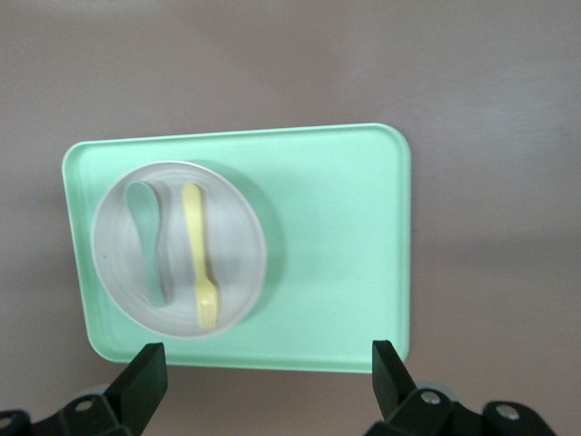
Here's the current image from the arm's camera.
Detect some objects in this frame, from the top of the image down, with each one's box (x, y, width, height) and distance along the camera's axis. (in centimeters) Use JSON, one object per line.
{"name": "mint green tray", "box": [63, 124, 347, 248], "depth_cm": 36.6}
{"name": "white plate", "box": [92, 161, 174, 177], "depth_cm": 38.8}
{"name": "teal plastic spoon", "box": [124, 181, 42, 126], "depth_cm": 37.8}
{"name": "yellow plastic fork", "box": [181, 183, 37, 145], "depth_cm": 39.4}

